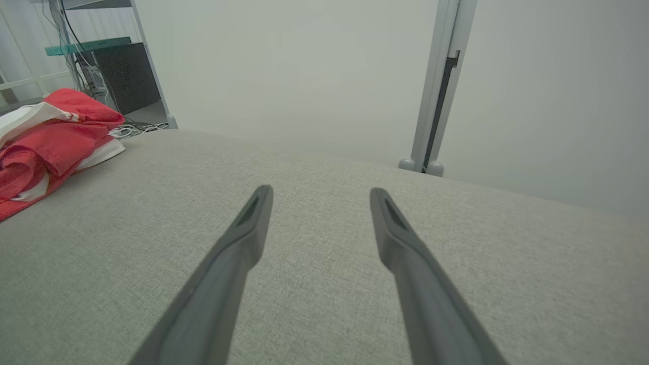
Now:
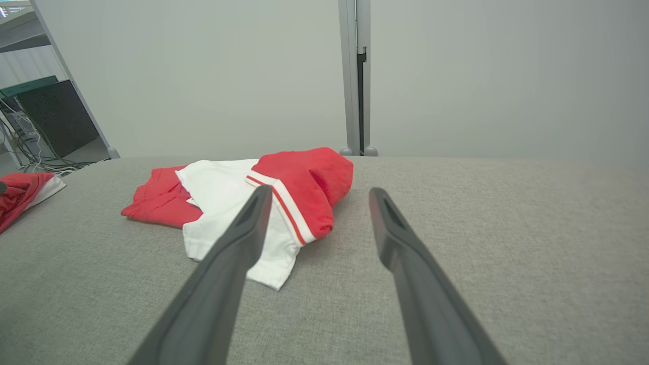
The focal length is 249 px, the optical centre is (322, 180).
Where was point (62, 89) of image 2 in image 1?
[134, 50]
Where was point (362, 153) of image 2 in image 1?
[424, 167]
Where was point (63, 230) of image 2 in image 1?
[117, 201]
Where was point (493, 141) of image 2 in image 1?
[587, 183]
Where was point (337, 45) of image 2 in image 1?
[426, 45]
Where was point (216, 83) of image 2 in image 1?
[284, 67]
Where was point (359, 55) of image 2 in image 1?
[449, 58]
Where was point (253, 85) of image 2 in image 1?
[322, 76]
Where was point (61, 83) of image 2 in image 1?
[134, 45]
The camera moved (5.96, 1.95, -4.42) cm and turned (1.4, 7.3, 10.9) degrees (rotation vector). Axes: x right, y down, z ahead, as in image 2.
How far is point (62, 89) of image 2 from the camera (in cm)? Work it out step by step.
In image 1: (134, 50)
Lens distortion: too large to triangulate
Estimated depth ~ 148.3 cm
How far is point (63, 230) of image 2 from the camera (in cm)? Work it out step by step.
In image 1: (117, 201)
Lens distortion: too large to triangulate
Estimated depth ~ 31.4 cm
